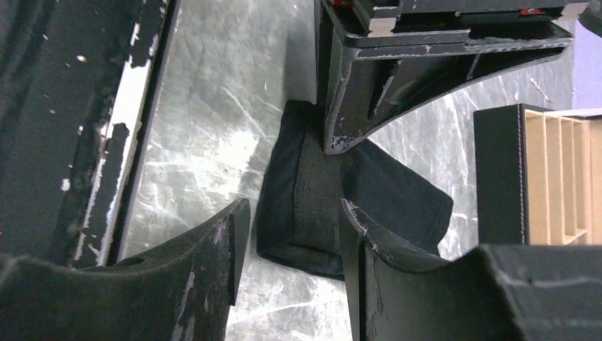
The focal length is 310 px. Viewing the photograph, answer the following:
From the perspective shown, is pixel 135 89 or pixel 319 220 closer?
pixel 135 89

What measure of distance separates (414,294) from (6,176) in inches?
5.86

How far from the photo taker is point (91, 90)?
0.133 metres

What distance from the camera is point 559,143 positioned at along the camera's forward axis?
1.240 feet

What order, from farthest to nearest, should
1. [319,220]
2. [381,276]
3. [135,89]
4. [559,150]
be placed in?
[559,150] > [319,220] > [135,89] > [381,276]

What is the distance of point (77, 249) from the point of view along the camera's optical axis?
12.9 cm

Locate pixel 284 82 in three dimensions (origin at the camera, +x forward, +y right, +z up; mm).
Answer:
(195, -14, 55)

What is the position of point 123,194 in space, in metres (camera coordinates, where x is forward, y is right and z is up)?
(0.140, -0.084, -0.012)

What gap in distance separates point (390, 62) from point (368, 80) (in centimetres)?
1.3

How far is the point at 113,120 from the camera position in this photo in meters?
0.138

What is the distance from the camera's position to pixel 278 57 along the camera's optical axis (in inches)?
7.58

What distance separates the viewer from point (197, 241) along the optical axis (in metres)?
0.092

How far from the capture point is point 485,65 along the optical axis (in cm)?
13.9

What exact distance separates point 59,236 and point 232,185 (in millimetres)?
79

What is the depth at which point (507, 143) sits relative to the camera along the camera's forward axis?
31.8 cm

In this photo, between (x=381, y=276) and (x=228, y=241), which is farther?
(x=228, y=241)

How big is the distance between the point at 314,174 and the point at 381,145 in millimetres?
86
